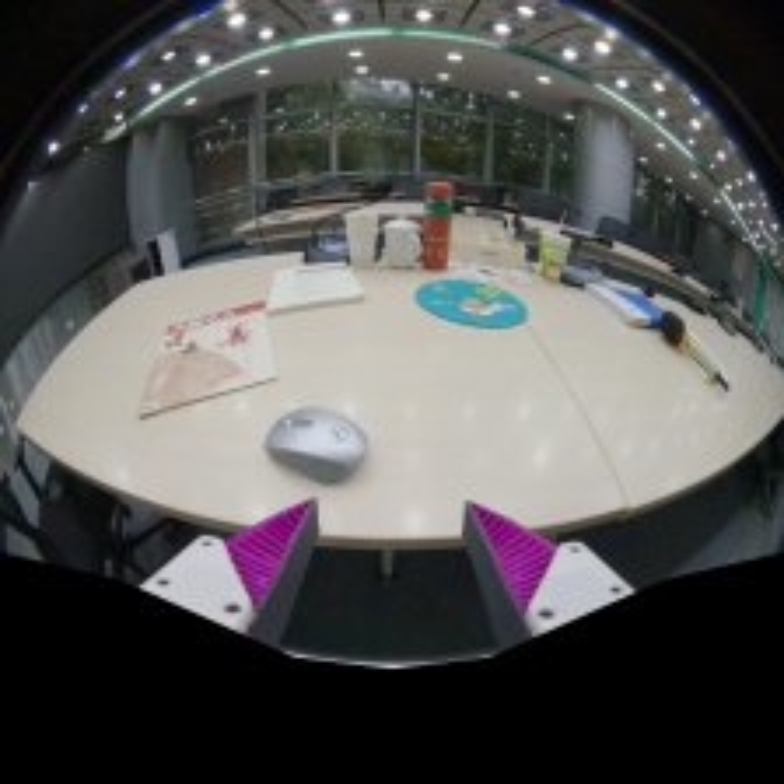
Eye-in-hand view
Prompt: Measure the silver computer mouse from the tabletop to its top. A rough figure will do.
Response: approx. 3 centimeters

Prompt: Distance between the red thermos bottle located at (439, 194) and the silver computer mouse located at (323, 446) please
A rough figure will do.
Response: approx. 62 centimeters

